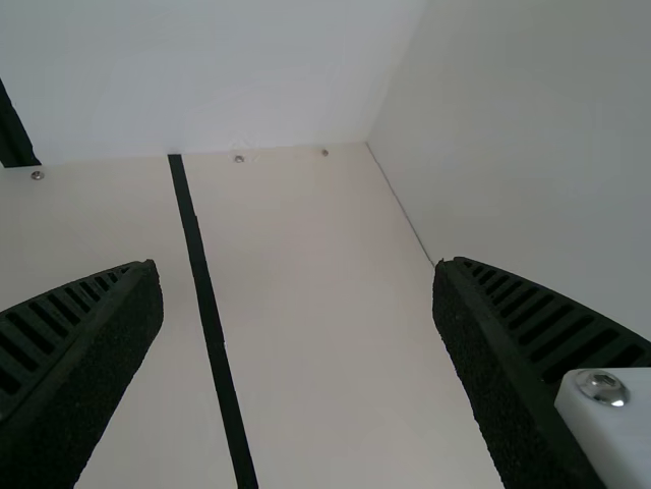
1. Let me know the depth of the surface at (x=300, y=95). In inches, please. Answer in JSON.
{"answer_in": 22.3}
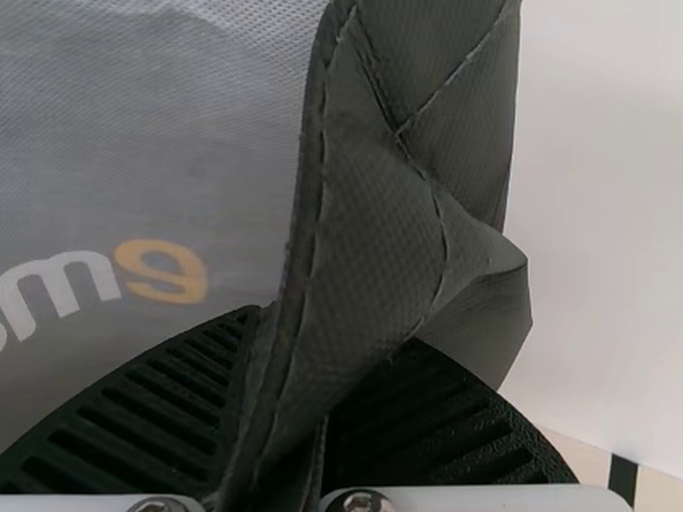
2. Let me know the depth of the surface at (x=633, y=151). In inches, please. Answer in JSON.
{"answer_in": 10.7}
